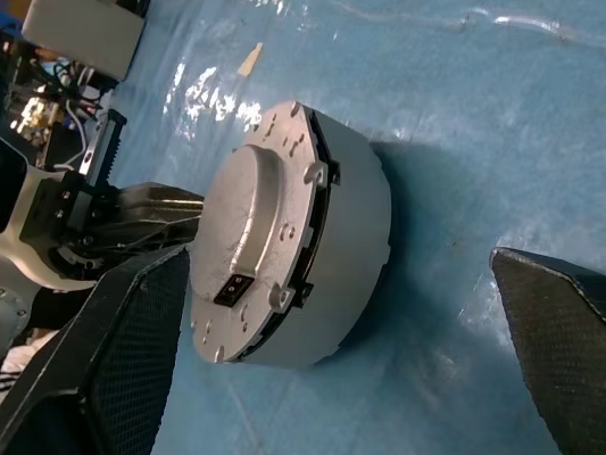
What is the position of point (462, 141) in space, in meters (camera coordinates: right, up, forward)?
(0.048, 0.026, 0.138)

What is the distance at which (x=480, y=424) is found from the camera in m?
0.112

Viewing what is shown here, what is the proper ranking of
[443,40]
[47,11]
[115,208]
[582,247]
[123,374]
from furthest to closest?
[47,11] → [115,208] → [443,40] → [582,247] → [123,374]

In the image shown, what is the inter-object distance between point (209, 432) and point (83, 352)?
17.5 centimetres

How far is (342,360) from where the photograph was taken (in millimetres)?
155

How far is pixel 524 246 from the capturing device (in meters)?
0.113

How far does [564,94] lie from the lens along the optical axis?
0.115 m

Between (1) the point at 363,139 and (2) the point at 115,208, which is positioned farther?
(2) the point at 115,208

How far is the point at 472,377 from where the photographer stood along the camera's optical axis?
0.117 metres

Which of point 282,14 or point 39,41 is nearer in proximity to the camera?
point 282,14

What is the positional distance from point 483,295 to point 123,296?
8.9cm

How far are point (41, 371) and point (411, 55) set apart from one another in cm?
15.7

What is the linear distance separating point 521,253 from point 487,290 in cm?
2.7

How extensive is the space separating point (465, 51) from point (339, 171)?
0.200 ft

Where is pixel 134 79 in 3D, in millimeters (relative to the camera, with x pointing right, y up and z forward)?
(-262, 231, 687)

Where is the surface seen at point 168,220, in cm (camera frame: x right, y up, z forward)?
(-5.6, 0.3, 18.8)

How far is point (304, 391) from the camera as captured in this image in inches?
6.66

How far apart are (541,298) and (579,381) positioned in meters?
0.015

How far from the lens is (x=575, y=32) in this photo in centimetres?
11.7

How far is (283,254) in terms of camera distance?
12.6cm

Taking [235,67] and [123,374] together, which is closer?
[123,374]

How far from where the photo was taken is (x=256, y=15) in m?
0.323

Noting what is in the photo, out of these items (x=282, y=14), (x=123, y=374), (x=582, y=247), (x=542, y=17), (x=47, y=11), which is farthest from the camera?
(x=47, y=11)
